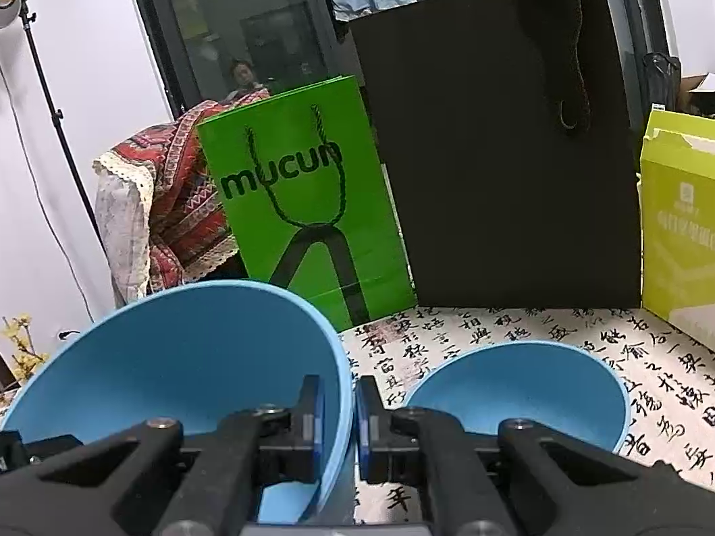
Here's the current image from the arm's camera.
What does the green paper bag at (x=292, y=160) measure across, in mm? 171 millimeters
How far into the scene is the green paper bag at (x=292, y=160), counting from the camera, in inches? 20.2 inches
